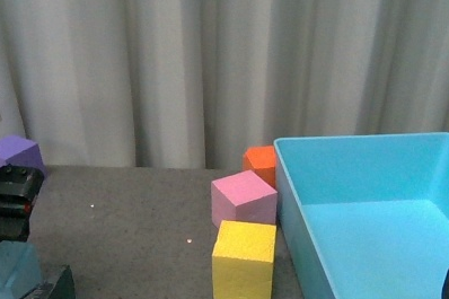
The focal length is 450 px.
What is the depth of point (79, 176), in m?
0.683
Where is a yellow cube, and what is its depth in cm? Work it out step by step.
Position in the image: (243, 255)
Edge pixels: (213, 261), (273, 265)
Apparent span = sqrt((273 - 213)**2 + (265 - 261)**2) = 60 px
Real span ~ 5.8 cm
Depth = focal length * real span / apparent span = 450 * 5.8 / 60 = 43.5 cm
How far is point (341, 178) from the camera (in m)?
0.596
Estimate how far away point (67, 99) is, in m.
0.664
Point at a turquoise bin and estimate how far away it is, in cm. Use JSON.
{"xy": [381, 211], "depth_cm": 59.4}
